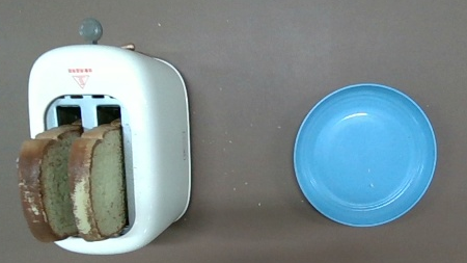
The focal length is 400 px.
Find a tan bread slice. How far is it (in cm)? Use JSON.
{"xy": [45, 187], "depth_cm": 36.0}
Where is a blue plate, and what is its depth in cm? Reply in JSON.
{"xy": [364, 145], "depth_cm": 57.1}
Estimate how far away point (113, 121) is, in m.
0.428
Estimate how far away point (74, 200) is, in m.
0.354
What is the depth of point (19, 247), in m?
0.601
